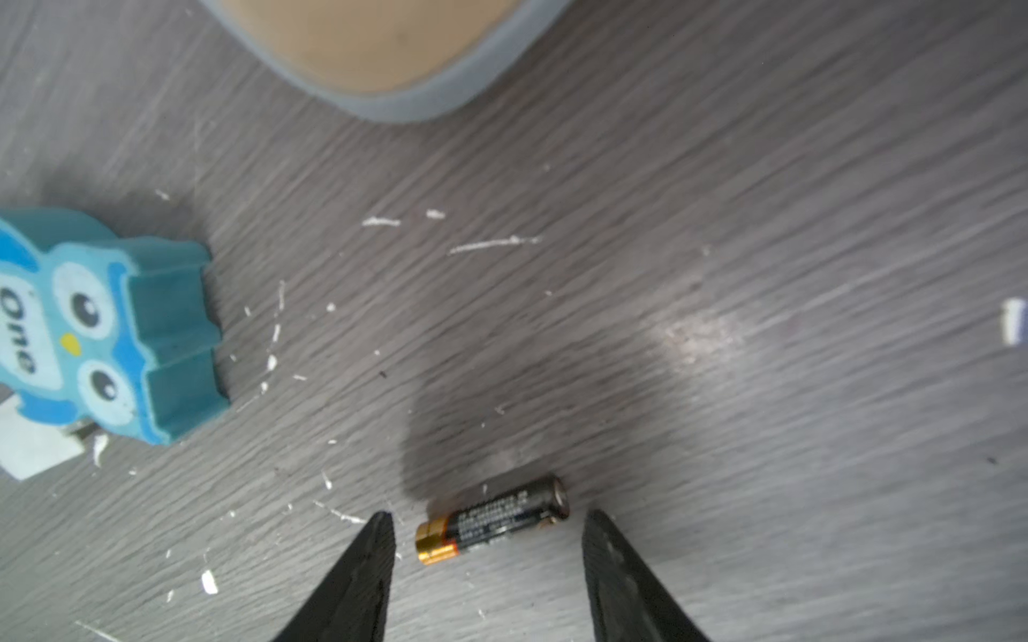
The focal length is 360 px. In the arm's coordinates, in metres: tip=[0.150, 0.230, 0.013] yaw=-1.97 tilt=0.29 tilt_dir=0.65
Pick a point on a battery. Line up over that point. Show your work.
Battery: at (533, 504)
Going straight down, the gripper lands at: (486, 529)
Offset right in the image ≈ 0.011 m
Offset up in the image ≈ 0.011 m
Image right, in the arm's axes = (cos(yaw), sin(yaw)) = (cos(-1.97), sin(-1.97)) = (-0.389, -0.921)
Image up, in the arm's axes = (-sin(yaw), cos(yaw)) = (0.921, -0.389)
Move = offset right × image right + offset up × image up = 0.011 × (-0.389, -0.921) + 0.011 × (0.921, -0.389) = (0.006, -0.014) m
New position = tip + move = (0.150, 0.230) + (0.006, -0.014) = (0.156, 0.216) m
Length of the move = √(0.006² + (-0.014)²) = 0.015 m
Lined up to begin with (within 0.02 m)? 0.015 < 0.02, so yes
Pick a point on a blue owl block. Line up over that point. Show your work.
Blue owl block: at (108, 335)
Going straight down, the gripper lands at: (486, 529)
Offset right in the image ≈ -0.090 m
Offset up in the image ≈ 0.048 m
Image right, in the arm's axes = (cos(yaw), sin(yaw)) = (cos(-1.97), sin(-1.97)) = (-0.389, -0.921)
Image up, in the arm's axes = (-sin(yaw), cos(yaw)) = (0.921, -0.389)
Move = offset right × image right + offset up × image up = -0.090 × (-0.389, -0.921) + 0.048 × (0.921, -0.389) = (0.079, 0.064) m
New position = tip + move = (0.150, 0.230) + (0.079, 0.064) = (0.229, 0.294) m
Length of the move = √(0.079² + 0.064²) = 0.102 m
Lined up to begin with (within 0.02 m)? 0.102 ≥ 0.02, so no
